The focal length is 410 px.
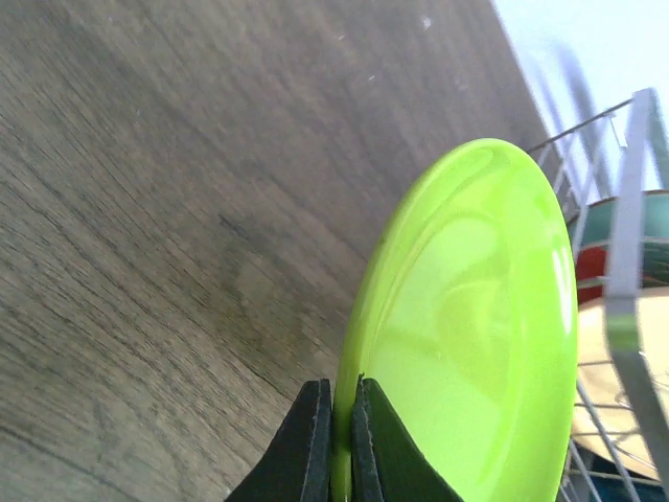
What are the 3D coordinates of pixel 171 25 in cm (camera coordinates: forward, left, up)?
(16.8, 6.9, 9.5)

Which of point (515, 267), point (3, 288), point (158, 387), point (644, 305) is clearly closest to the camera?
point (3, 288)

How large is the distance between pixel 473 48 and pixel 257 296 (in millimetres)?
330

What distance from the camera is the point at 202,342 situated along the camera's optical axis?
15.9 cm

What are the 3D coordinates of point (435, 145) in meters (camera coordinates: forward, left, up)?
(0.305, -0.072, 0.081)

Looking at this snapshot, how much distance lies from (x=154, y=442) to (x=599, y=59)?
0.520 meters

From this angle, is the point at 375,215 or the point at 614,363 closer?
the point at 614,363

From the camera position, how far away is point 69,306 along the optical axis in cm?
13.0

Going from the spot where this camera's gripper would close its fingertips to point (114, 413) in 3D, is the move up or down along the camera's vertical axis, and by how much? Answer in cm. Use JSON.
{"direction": "down", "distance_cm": 1.8}

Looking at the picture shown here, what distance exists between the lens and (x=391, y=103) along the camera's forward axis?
272 mm

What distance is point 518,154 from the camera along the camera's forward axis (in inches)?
5.33

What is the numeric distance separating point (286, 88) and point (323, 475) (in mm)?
193

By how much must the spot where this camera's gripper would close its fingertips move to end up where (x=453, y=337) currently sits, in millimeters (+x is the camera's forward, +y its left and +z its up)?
(54, -41, 5)

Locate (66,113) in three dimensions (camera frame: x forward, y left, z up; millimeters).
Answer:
(136, 92, 48)

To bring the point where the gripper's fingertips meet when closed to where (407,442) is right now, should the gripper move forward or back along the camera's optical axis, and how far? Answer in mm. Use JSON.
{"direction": "back", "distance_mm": 31}

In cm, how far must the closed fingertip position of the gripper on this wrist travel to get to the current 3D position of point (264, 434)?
9.3

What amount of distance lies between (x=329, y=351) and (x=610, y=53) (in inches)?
17.29

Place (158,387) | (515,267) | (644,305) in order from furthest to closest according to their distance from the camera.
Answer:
(644,305) → (515,267) → (158,387)

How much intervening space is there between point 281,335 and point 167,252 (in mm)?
62

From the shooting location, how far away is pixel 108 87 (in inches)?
5.79

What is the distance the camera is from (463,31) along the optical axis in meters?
0.368

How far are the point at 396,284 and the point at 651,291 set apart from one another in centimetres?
18.6

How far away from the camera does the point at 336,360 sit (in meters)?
0.206

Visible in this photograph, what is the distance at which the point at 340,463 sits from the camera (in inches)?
2.89

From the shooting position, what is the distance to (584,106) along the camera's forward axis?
0.465 metres

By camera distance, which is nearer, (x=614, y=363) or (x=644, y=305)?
(x=614, y=363)

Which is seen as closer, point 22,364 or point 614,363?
point 22,364
